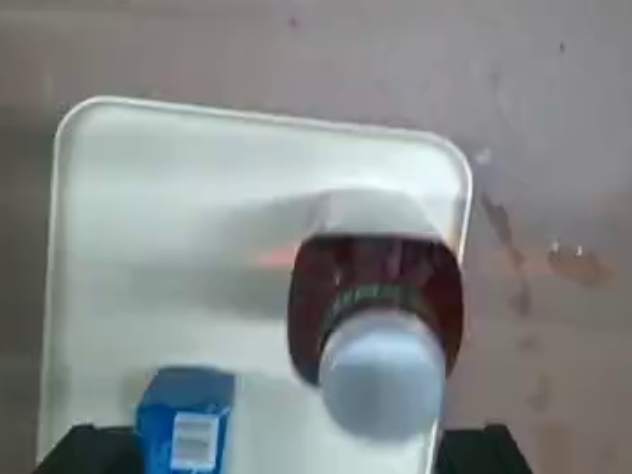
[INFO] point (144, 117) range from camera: 44.9 cm
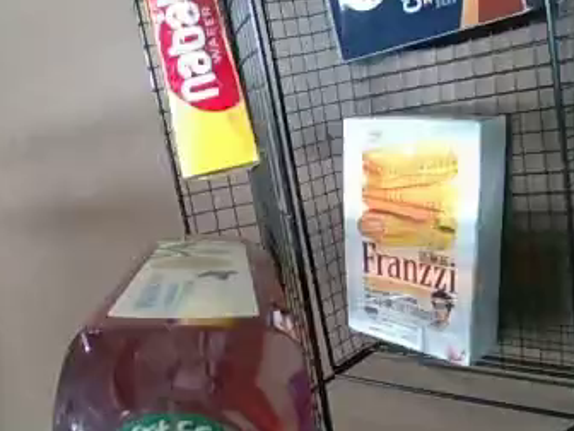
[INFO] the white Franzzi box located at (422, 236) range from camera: 43.6 cm
